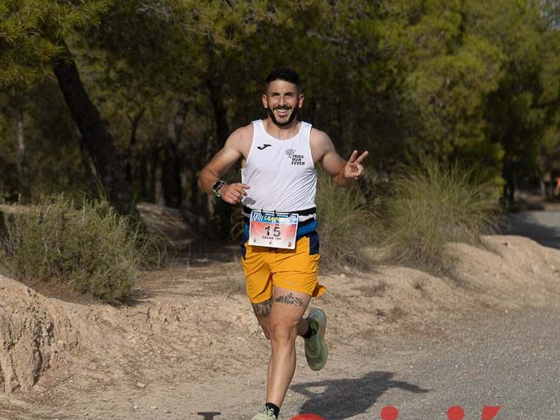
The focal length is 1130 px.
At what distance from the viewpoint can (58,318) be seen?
863 centimetres

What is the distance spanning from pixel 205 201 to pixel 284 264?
1708 centimetres

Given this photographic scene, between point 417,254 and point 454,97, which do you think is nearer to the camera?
point 417,254

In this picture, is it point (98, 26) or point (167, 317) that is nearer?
point (167, 317)

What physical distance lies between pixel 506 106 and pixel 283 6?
57.6ft

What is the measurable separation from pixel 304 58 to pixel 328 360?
28.3 feet

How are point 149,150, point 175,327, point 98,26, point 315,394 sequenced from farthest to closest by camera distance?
1. point 149,150
2. point 98,26
3. point 175,327
4. point 315,394

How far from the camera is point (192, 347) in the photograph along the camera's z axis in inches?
370

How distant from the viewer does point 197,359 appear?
9.11 metres

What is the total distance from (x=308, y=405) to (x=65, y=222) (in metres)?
3.65

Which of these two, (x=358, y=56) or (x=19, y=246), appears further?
(x=358, y=56)

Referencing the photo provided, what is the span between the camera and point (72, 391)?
310 inches

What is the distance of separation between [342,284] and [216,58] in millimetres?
5218

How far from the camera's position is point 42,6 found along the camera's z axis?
35.7ft

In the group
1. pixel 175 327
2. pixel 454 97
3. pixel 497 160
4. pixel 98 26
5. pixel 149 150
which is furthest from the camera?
pixel 149 150

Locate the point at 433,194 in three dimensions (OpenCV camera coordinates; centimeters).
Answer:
(213, -21, 1570)

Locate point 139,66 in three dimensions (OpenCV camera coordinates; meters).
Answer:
(-1.83, -1.87, 14.72)

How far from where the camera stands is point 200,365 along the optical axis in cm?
896

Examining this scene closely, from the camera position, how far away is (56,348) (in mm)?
8370

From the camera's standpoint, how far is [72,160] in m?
37.0

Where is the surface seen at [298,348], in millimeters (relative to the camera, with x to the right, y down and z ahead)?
(161, 1201, 9897)

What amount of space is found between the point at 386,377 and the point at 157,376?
1753 millimetres

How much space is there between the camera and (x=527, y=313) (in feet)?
44.8
